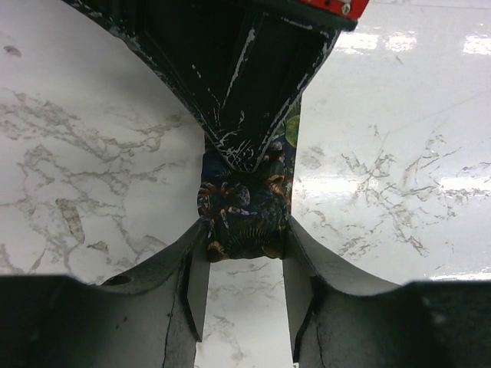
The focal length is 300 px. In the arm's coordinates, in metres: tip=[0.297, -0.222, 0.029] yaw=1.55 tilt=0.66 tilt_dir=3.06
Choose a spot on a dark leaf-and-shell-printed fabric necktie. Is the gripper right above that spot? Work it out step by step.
Dark leaf-and-shell-printed fabric necktie: pixel (244, 208)
Spot straight below the gripper: (246, 222)
Error right in the image: about -0.001 m
Error up in the image: about 0.012 m
Image right, in the arm's axes = (cos(yaw), sin(yaw)) = (cos(1.55), sin(1.55)) = (0.021, 1.000)
Image up, in the arm's axes = (-sin(yaw), cos(yaw)) = (-1.000, 0.021)
Move = error right * image right + error up * image up = -0.001 * (0.021, 1.000) + 0.012 * (-1.000, 0.021) = (-0.012, -0.001) m
Goal = tip + move = (0.297, -0.222) + (-0.012, -0.001) = (0.285, -0.223) m
Length of the move = sqrt((-0.012)^2 + (-0.001)^2) = 0.012 m
Lined up (within 0.02 m)? 0.012 < 0.02, so yes
